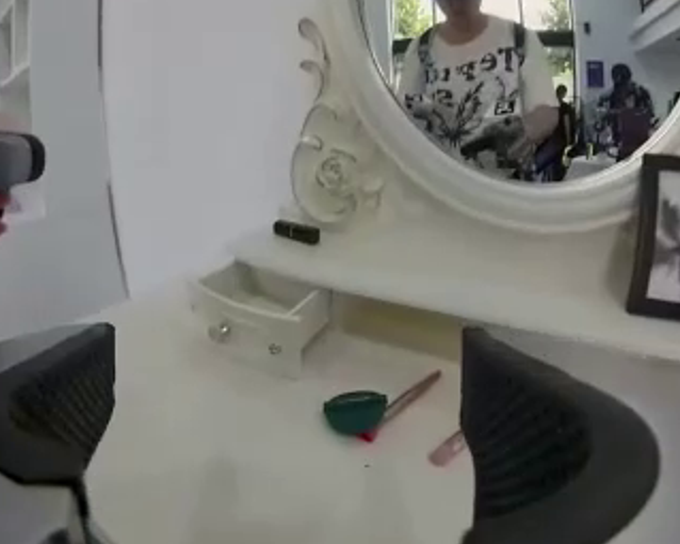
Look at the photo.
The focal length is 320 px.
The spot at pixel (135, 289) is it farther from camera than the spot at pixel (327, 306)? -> Yep
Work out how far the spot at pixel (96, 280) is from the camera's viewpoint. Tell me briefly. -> 101.1 centimetres, roughly.
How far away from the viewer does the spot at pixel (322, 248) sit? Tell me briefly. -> 45.5 centimetres from the camera.
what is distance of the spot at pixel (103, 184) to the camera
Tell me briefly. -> The spot at pixel (103, 184) sits about 92.2 centimetres away.
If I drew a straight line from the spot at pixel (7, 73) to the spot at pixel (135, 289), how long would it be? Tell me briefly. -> That's roughly 104.5 centimetres.
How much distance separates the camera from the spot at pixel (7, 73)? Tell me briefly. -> Its depth is about 67.4 centimetres.
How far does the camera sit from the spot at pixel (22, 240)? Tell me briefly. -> Around 75.1 centimetres.
